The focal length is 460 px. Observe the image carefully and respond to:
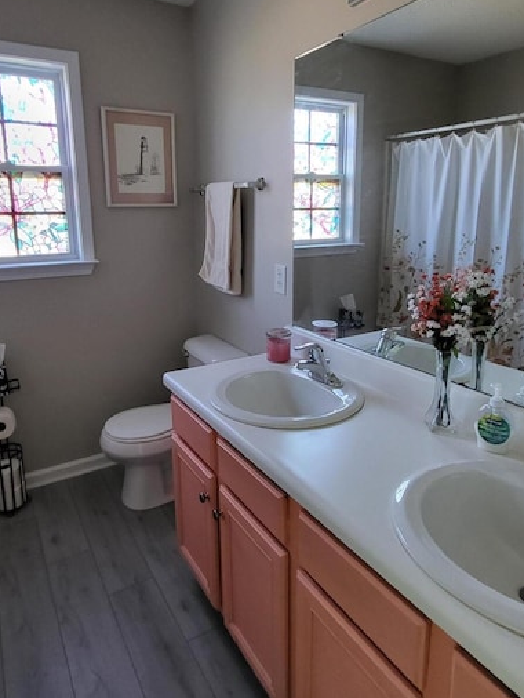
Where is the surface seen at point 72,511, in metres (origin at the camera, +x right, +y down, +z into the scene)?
(-0.94, 0.78, 2.30)

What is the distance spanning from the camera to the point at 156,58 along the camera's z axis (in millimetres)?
2273

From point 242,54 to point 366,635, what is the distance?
7.03 ft

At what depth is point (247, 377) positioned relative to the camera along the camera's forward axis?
5.42 feet

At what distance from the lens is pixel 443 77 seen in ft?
4.14

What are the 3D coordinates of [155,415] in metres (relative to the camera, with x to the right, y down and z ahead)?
(-0.55, 0.32, 2.36)

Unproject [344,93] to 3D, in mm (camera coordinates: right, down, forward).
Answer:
(278, -886, 1542)

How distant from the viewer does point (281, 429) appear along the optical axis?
4.24 ft

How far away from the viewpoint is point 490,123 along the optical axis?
1196 millimetres

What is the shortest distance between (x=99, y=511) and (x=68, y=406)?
1.88 ft

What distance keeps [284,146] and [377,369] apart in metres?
0.95

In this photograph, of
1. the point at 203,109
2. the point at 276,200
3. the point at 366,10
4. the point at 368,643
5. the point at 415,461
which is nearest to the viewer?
the point at 368,643

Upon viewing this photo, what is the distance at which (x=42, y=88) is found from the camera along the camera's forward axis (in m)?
2.08

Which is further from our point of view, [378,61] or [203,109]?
[203,109]

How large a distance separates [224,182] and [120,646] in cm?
191

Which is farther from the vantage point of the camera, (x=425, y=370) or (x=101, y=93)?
(x=101, y=93)

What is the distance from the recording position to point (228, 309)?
243 cm

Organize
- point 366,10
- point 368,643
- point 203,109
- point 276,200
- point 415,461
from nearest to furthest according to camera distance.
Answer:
point 368,643, point 415,461, point 366,10, point 276,200, point 203,109

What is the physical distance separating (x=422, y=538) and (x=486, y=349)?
0.60 meters

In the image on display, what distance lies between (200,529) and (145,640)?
1.39 feet

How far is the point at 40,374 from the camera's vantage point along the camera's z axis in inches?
93.1

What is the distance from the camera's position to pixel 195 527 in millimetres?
1688
